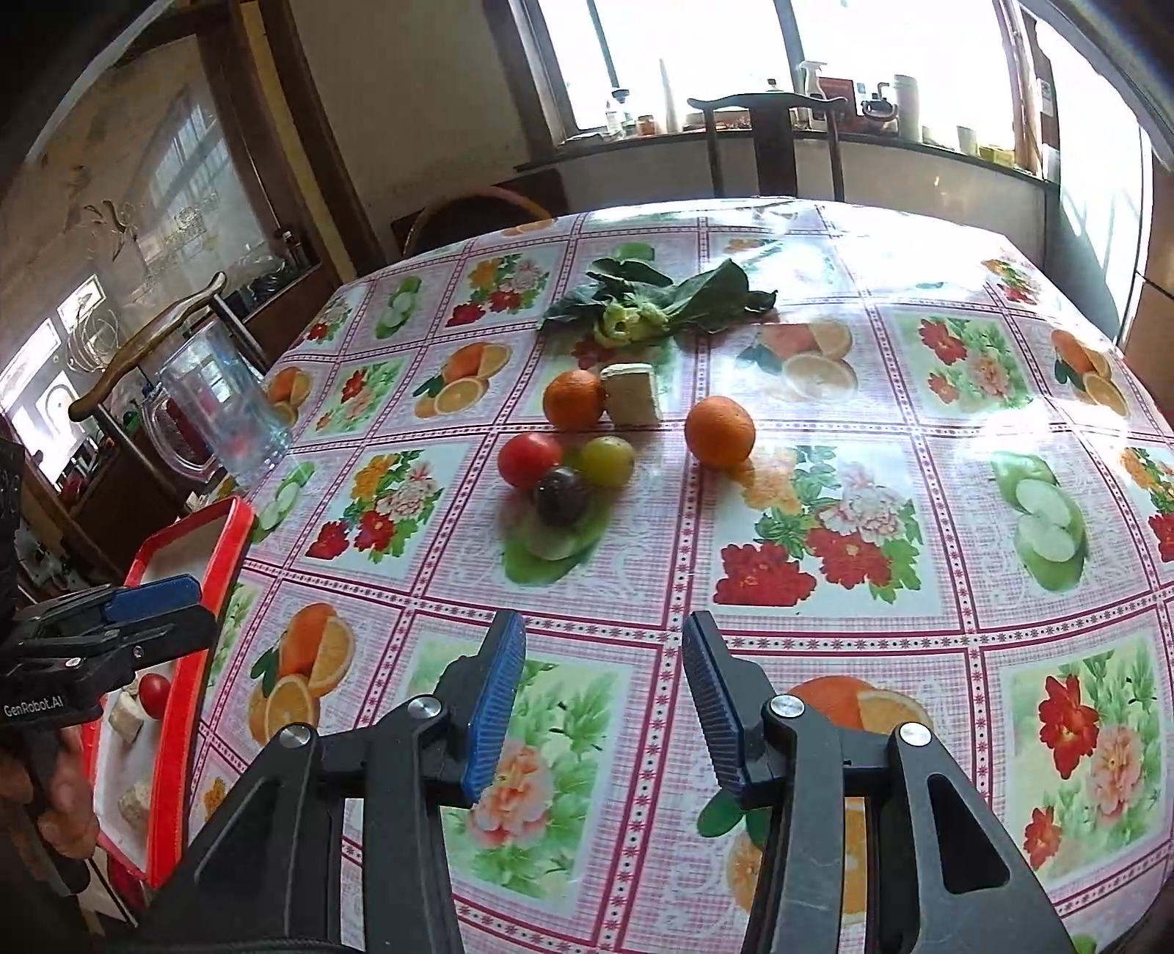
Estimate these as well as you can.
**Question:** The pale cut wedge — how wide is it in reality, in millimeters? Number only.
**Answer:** 28

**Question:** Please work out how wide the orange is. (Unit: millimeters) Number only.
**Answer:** 35

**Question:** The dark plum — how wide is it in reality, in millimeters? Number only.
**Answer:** 25

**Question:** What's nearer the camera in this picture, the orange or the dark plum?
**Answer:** dark plum

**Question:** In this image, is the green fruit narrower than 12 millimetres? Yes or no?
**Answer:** No

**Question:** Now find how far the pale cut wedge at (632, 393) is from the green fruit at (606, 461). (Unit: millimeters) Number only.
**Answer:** 46

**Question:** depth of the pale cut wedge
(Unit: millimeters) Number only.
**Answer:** 231

